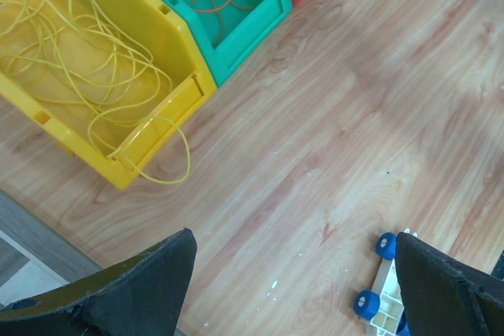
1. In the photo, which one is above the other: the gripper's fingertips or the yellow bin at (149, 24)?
the yellow bin at (149, 24)
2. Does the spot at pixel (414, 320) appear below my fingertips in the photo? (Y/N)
Y
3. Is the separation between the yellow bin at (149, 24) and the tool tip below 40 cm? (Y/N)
Y
